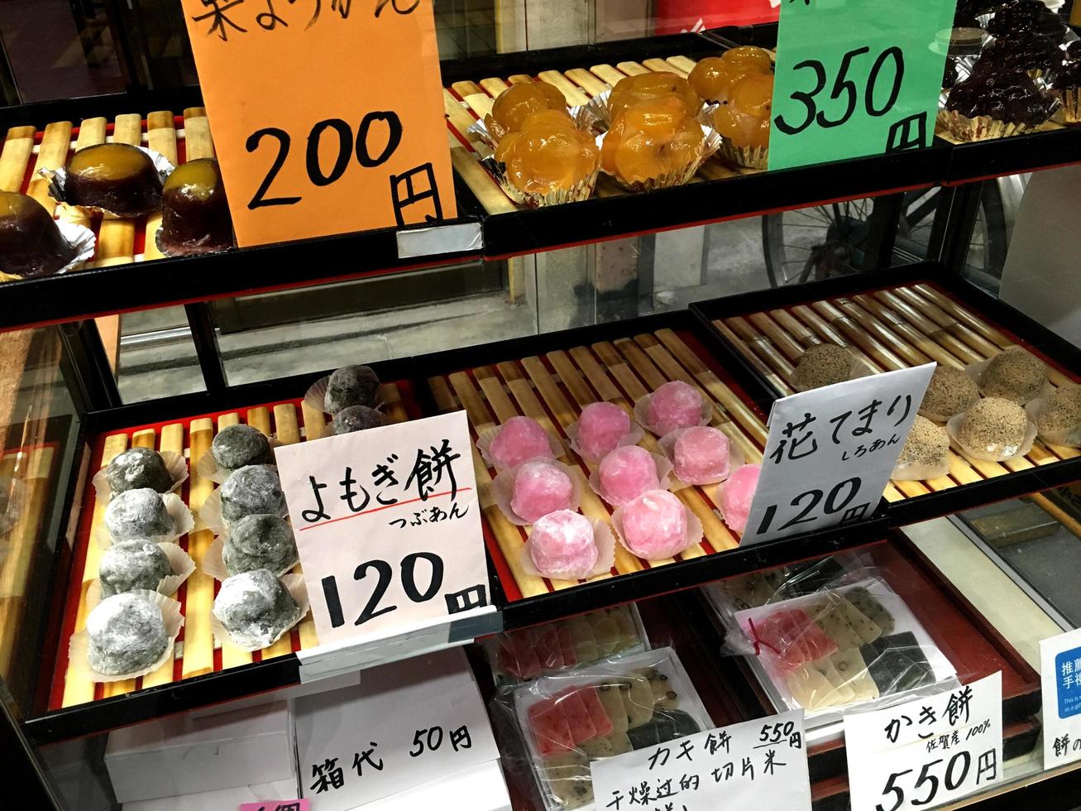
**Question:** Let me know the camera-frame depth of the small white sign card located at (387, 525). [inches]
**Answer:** About 37.4 inches from the camera.

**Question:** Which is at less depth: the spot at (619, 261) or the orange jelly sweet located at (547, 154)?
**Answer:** Should be the orange jelly sweet located at (547, 154).

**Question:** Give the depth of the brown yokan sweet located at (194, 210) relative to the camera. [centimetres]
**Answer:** It's 87.1 centimetres away.

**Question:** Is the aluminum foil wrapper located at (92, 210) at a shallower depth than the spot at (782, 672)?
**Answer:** Yes.

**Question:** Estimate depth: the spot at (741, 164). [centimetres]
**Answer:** Roughly 98.0 centimetres.

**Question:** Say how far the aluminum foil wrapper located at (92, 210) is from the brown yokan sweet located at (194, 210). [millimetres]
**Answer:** 93 millimetres

